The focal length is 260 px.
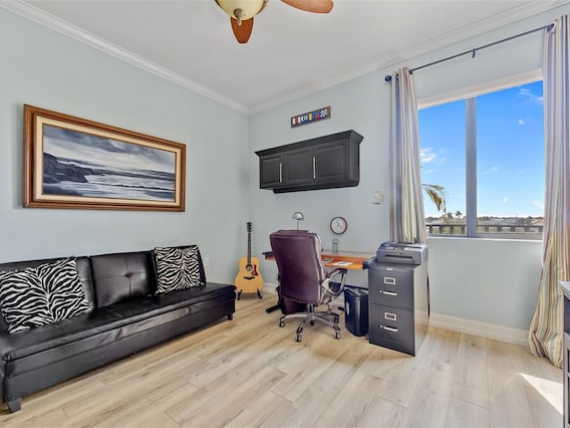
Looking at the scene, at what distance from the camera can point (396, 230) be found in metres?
2.83

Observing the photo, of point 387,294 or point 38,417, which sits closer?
point 38,417

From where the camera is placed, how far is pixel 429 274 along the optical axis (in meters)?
2.77

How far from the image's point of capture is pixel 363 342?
8.01 feet

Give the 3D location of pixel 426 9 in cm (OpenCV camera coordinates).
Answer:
(124, -179, 232)

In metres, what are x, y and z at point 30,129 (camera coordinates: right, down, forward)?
(-2.14, -0.71, 2.21)

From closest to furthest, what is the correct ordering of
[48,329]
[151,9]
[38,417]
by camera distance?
[38,417], [48,329], [151,9]

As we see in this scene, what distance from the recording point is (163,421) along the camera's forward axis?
58.8 inches

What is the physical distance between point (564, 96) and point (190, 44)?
132 inches

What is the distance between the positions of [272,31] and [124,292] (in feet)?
9.42

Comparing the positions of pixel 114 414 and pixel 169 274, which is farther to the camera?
pixel 169 274

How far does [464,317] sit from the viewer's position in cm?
259

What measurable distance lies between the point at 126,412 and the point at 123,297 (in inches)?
45.3

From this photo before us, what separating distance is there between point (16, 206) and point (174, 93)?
2028 millimetres

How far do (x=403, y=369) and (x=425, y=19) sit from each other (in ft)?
9.89

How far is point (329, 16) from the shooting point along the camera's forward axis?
2.38m

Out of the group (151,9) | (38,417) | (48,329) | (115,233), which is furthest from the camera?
(115,233)

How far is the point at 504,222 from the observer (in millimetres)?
2487

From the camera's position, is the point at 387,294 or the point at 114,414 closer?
the point at 114,414

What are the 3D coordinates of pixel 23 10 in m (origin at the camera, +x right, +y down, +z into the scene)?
(-2.18, -1.70, 2.20)

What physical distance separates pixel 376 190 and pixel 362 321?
4.79 ft

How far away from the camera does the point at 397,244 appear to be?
8.08 ft

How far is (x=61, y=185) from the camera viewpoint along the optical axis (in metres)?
2.39
